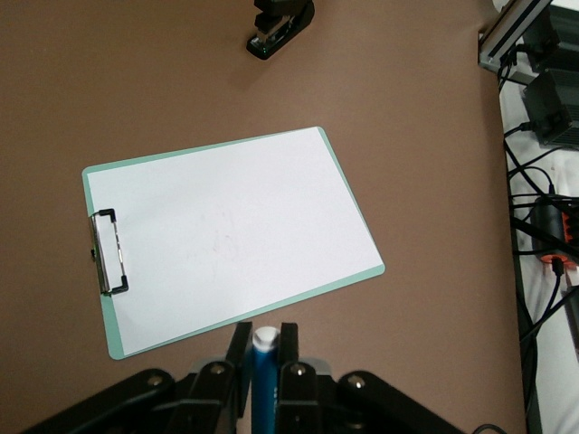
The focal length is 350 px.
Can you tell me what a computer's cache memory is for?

Cache memory keeps frequently used data close to the processor so it can be reached faster.

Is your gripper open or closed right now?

Closed around a blue object

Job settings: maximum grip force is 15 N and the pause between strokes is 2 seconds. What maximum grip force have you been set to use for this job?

My maximum grip force is set to 15 N.

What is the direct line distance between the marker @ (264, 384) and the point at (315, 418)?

7.1 centimeters

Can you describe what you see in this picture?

My black gripper is holding a blue marker-like object with a white end over a brown surface, where a clipboard with white paper lies near a black stapler-like object, with cables and black devices off to the right.

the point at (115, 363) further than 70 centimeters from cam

no

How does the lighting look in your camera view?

Somewhat dim, with a darker foreground

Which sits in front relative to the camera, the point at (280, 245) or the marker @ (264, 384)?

the marker @ (264, 384)

